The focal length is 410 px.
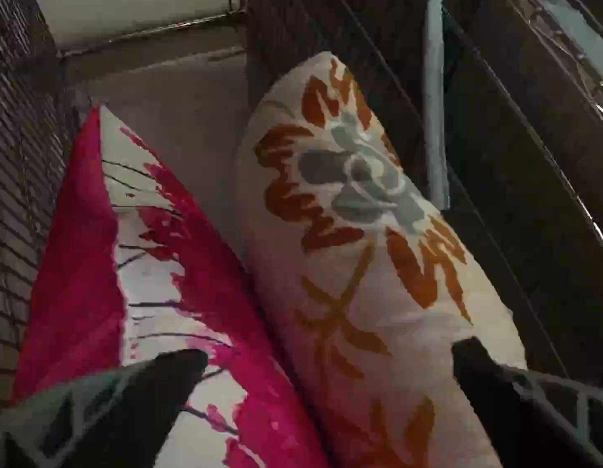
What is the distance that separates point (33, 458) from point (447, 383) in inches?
5.34

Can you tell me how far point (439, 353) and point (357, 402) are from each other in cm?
4.1

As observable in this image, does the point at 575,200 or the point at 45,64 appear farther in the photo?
the point at 45,64

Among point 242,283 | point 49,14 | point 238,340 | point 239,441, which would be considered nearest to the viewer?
point 239,441

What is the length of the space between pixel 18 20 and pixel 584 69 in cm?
66.5

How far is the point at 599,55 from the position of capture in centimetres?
23.3

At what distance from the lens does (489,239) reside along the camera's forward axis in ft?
1.09

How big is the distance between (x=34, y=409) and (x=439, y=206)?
0.592 feet

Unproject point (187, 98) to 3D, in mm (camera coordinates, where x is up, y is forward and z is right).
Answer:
(305, 906, -256)

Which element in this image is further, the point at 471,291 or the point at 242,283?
the point at 242,283

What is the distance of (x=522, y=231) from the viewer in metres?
0.29

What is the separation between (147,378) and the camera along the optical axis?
9.1cm

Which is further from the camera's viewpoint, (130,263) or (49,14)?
(49,14)

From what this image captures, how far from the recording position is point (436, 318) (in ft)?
0.52

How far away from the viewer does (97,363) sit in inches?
6.51

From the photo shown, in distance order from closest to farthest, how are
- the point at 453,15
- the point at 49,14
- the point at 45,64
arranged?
1. the point at 453,15
2. the point at 45,64
3. the point at 49,14

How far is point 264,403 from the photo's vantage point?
16.3cm

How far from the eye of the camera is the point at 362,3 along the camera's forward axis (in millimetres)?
393

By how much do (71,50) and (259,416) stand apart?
2.600 ft

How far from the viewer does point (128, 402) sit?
0.270 feet

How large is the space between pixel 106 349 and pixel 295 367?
0.09 meters

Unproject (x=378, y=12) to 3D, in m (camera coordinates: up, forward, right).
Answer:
(0.213, 0.373, 0.072)

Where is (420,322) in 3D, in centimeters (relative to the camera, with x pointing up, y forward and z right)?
(-3.5, 15.8, 4.8)
